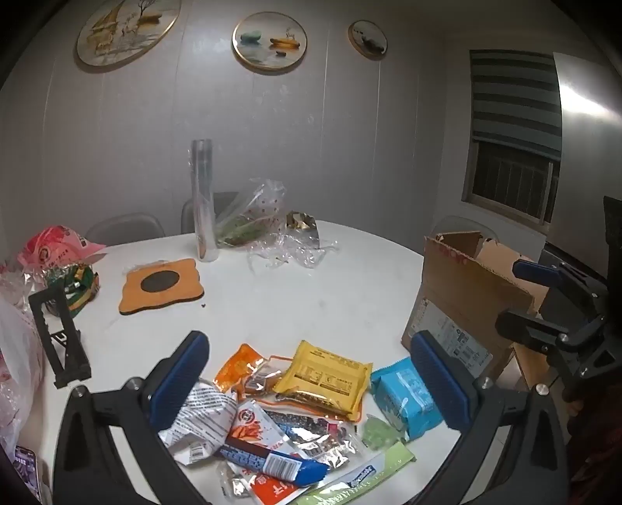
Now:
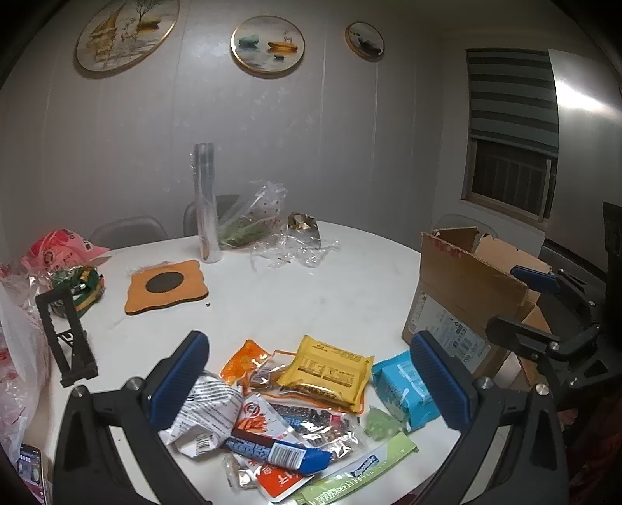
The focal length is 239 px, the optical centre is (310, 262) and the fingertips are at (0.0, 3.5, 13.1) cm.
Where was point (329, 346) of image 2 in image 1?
[326, 352]
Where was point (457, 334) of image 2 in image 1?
[458, 342]
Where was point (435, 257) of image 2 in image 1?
[438, 262]
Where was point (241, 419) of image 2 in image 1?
[236, 426]
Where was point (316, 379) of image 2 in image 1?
[313, 387]
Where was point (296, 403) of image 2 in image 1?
[292, 410]
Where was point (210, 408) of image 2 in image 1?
[203, 416]
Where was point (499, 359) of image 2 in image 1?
[499, 367]
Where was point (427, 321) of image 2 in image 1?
[428, 326]
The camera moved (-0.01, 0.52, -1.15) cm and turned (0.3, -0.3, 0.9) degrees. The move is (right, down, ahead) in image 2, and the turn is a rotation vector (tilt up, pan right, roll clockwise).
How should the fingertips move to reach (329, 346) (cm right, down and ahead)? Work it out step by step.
Same point in image 1: (326, 352)
Lens distortion: small
Corrected for the turn = (326, 352) rotated by (-0.3, 0.3, -0.9) degrees = (329, 353)
Shift in y = 353 − 346 = 7 px, too small to triangulate
Estimated depth ≈ 29.2 cm
Right of the camera ≈ 2.4 cm
Down from the camera ≈ 10.7 cm
Offset = (right, down, depth) − fingertips = (2.4, 10.7, 29.2) − (0.0, 3.5, 13.1) = (2.4, 7.2, 16.1) cm
Between the fingers? no
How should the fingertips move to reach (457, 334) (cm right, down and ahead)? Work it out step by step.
Same point in image 1: (458, 342)
Lens distortion: too large to triangulate
Estimated depth ≈ 24.8 cm
Right of the camera ≈ 18.5 cm
Down from the camera ≈ 9.0 cm
Offset = (right, down, depth) − fingertips = (18.5, 9.0, 24.8) − (0.0, 3.5, 13.1) = (18.5, 5.5, 11.7) cm
Between the fingers? no
